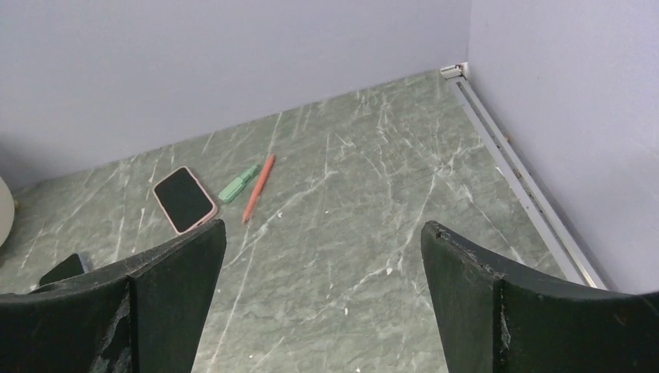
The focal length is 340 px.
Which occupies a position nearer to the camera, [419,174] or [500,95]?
[419,174]

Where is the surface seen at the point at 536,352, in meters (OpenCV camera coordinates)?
(0.039, 0.032, 0.065)

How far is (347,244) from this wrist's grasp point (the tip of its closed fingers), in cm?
33.6

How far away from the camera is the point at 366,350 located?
15.29 inches

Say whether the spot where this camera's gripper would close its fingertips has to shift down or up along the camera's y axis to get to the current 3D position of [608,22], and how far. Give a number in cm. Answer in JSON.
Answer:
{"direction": "up", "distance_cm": 17.1}

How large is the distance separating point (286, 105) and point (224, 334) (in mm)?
440

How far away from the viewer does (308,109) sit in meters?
0.676

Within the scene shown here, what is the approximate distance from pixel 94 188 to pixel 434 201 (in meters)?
0.667

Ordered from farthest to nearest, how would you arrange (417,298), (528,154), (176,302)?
(528,154) → (417,298) → (176,302)

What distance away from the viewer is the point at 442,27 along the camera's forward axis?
1.994 feet

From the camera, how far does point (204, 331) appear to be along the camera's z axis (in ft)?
1.466

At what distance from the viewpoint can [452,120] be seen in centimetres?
57.3

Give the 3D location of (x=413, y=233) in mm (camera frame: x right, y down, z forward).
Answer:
(107, 67, 463)

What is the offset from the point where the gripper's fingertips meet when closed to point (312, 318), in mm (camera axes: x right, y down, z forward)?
(-23, 149, 276)

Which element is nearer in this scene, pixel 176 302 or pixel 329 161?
pixel 176 302

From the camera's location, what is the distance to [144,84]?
24.05 inches

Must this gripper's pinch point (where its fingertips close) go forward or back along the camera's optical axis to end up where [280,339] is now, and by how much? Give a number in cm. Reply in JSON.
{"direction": "forward", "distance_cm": 27.0}

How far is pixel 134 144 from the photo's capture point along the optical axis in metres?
0.706

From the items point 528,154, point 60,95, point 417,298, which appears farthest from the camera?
point 60,95

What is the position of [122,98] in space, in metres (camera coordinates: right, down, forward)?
(-0.399, -0.162, 0.625)

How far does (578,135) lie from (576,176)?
5.4 cm

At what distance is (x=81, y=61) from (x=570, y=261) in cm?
79.1

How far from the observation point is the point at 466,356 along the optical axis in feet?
0.319

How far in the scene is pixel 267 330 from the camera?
0.429 m

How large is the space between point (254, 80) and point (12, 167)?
561 mm

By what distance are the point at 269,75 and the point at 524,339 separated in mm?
635
